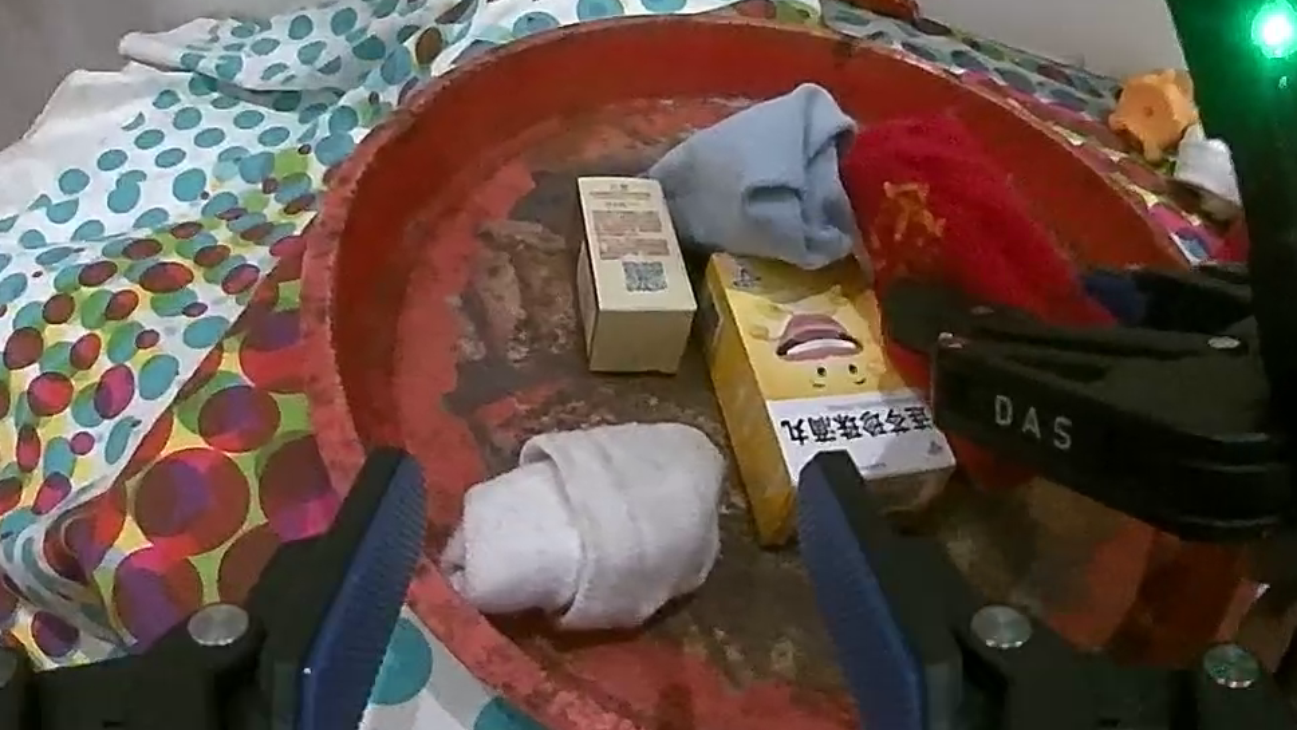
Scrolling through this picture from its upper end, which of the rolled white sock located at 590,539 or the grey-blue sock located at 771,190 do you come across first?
The grey-blue sock
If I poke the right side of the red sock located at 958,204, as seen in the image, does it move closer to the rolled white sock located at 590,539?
Yes
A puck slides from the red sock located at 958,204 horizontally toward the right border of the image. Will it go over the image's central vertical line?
No
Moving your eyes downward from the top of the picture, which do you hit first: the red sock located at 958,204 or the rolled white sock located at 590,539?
The red sock
